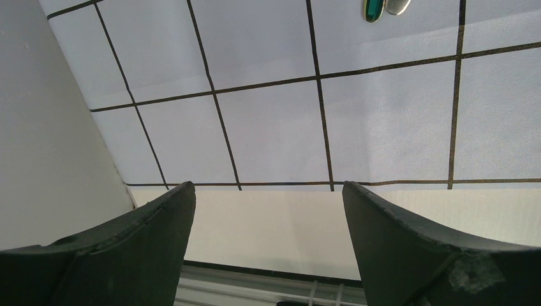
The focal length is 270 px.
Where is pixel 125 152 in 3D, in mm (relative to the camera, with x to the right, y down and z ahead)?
(-148, -2, 277)

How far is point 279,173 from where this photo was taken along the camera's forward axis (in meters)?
0.230

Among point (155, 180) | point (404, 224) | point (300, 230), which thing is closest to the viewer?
point (404, 224)

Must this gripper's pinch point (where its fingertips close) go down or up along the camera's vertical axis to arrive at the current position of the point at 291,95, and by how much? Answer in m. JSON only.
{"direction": "up", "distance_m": 0.060}

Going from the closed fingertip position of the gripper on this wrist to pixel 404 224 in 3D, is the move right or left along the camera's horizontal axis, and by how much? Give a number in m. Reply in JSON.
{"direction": "right", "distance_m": 0.043}

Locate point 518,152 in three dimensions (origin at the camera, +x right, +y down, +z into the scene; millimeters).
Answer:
(153, -1, 168)

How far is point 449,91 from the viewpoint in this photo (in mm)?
166

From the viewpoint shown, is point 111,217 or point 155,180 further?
point 111,217

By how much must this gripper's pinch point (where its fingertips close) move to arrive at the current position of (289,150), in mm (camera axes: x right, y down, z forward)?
(15, -21, 68)

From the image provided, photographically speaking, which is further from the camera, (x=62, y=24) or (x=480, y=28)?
(x=62, y=24)

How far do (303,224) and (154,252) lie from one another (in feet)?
0.553

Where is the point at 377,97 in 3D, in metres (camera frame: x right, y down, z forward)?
(0.070, -0.037, 0.180)

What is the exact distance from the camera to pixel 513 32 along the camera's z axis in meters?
0.144

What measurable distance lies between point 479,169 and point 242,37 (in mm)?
182

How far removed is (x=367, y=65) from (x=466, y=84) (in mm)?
58

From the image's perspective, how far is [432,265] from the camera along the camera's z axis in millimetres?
66

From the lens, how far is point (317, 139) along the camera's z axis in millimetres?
206

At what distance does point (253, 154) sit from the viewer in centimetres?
22.9

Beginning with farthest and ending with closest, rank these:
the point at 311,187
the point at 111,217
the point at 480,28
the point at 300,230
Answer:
1. the point at 111,217
2. the point at 300,230
3. the point at 311,187
4. the point at 480,28

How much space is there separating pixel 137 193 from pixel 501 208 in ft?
1.071

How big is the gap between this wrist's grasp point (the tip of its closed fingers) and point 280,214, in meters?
0.108

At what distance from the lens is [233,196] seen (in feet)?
0.848

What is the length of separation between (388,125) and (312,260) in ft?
0.489

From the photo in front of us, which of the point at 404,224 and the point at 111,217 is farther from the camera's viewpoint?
the point at 111,217

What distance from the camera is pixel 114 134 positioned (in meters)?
0.271

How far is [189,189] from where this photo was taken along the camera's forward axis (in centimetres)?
13.9

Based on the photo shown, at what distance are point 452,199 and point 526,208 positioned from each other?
0.142 feet
